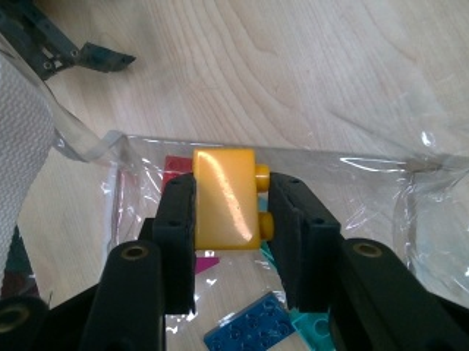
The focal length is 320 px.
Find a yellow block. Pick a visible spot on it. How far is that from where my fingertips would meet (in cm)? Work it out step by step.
Where the fingertips would meet: pixel (231, 194), depth ≈ 11.2 cm
Yellow block: pixel (229, 180), depth ≈ 10.0 cm
Forward = object depth - fingertip depth = 10.0 - 11.2 = -1.2 cm
Right of the fingertips ≈ -0.2 cm
Down from the fingertips ≈ -0.5 cm
Total distance = √(forward² + right² + down²) = √((-1.2)² + (-0.2)² + (-0.5)²) = 1.3 cm
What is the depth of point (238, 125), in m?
0.258
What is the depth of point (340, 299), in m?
0.073
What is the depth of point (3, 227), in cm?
13.1
